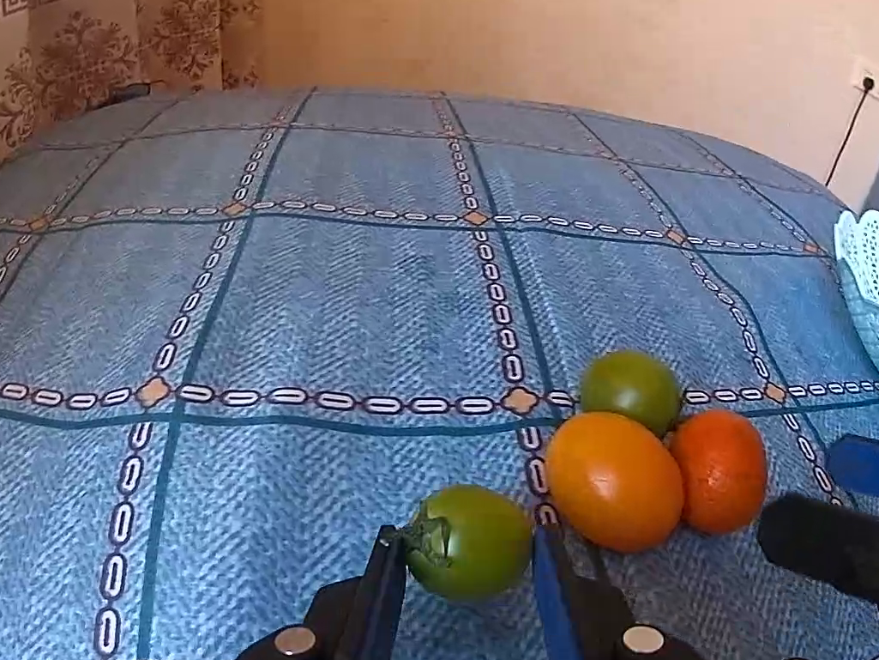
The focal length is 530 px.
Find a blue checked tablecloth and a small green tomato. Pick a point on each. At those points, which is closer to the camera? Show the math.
Blue checked tablecloth: at (320, 319), depth ≈ 19.6 cm
Small green tomato: at (470, 542), depth ≈ 11.2 cm
Comparison: 11.2 < 19.6
Answer: small green tomato
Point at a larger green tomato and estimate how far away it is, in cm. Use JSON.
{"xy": [630, 390], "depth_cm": 16.3}
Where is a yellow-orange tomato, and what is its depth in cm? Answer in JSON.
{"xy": [615, 481], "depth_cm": 13.7}
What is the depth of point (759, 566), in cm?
15.4
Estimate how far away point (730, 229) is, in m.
0.323
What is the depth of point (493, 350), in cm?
20.1
